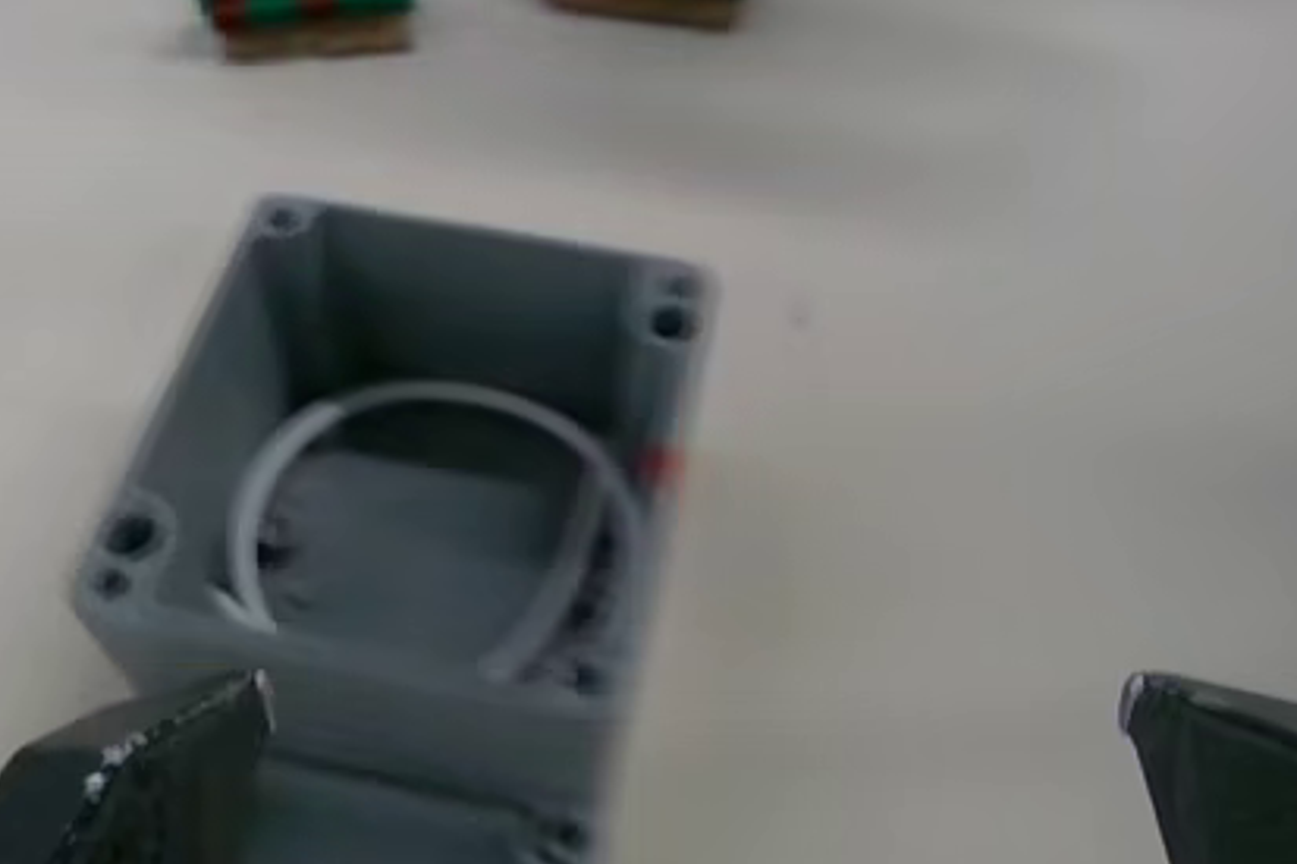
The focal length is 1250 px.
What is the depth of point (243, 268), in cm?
19.8
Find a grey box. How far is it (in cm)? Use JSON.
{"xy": [434, 532], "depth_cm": 21.2}
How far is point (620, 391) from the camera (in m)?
0.21
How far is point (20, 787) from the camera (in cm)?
7.1
